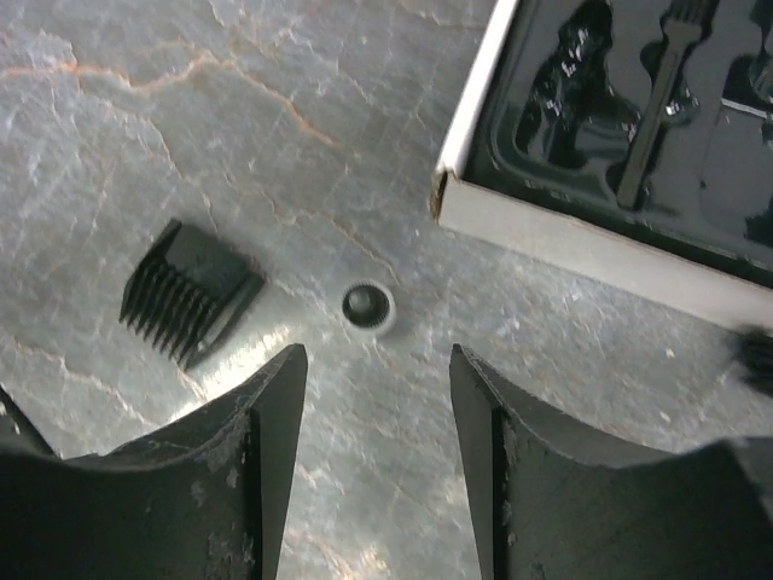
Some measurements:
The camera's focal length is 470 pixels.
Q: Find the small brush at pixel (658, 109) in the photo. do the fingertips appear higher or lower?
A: lower
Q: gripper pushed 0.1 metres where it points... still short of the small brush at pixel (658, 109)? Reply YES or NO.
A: NO
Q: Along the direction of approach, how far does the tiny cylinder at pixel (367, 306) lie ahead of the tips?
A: 0.021 metres
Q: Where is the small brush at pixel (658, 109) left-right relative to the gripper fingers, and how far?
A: right: 0.093 metres
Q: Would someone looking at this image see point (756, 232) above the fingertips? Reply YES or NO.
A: YES
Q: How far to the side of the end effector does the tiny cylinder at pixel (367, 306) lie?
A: left: 0.004 metres
